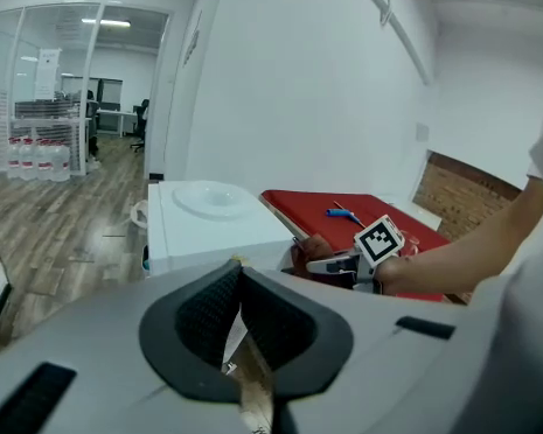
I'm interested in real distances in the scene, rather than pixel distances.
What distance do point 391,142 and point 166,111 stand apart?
8.372 feet

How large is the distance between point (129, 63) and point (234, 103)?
575.2 cm

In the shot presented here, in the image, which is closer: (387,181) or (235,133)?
(235,133)

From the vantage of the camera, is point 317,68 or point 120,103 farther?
point 120,103

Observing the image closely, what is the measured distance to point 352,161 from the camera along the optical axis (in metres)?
1.153

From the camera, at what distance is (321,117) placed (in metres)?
0.823

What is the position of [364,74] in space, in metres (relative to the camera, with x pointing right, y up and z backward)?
(0.620, 0.835, -0.834)

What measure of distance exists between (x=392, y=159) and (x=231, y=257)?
184.5 cm

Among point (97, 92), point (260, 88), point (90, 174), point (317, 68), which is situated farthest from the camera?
point (97, 92)

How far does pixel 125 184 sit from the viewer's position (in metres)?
1.768

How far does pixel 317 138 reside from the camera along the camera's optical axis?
878 mm

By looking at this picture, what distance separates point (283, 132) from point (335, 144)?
1.322 feet

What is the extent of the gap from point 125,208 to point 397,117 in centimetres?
272.2

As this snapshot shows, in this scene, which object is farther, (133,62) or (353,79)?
(133,62)

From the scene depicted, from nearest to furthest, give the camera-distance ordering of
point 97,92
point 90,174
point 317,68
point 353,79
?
point 317,68 → point 353,79 → point 90,174 → point 97,92

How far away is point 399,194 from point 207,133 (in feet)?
7.441

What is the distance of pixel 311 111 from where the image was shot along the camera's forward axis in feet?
2.524

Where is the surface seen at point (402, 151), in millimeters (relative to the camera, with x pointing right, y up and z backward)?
(1372, 612, -1582)

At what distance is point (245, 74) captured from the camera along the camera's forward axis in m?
0.520

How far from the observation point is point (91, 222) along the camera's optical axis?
1084mm

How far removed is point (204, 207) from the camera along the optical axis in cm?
34.1

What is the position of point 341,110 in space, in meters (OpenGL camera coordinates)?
(0.418, 0.581, -0.873)

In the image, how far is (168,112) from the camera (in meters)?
1.761
